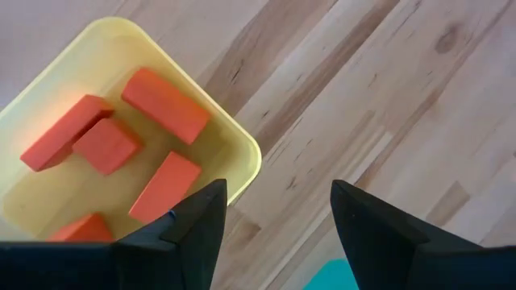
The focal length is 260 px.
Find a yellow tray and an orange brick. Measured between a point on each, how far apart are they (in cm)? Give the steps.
Yellow tray: at (47, 197), depth: about 20.4 cm
Orange brick: at (108, 144), depth: about 17.7 cm
Offset across the image: about 7.7 cm
Depth offset = 20.4 - 17.7 = 2.7 cm
Straight-line distance = sqrt(offset across the image^2 + depth offset^2) = sqrt(7.7^2 + 2.7^2) = 8.2 cm
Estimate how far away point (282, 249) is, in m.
0.253
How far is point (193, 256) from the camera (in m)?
0.066
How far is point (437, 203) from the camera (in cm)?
28.5
